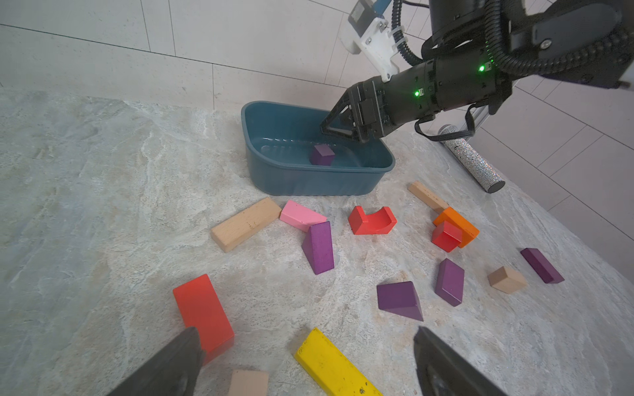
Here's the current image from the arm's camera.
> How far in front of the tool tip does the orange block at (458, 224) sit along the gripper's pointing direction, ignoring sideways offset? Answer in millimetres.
253 mm
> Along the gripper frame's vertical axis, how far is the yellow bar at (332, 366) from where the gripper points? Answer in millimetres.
128 mm down
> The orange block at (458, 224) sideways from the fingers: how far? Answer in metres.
0.247 m to the right
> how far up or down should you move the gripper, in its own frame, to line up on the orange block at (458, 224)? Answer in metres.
0.112 m down
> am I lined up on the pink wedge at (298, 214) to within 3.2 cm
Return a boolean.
false
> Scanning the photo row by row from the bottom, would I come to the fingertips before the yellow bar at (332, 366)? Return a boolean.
false
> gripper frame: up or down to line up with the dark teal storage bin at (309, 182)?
down
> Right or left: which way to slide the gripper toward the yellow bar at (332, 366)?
right
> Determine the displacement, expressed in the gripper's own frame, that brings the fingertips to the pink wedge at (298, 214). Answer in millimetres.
17 mm to the left, 64 mm down, 201 mm forward
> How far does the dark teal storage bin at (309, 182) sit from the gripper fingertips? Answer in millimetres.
247 mm
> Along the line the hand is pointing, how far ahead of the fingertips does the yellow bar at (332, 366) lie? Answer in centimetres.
5.4 cm
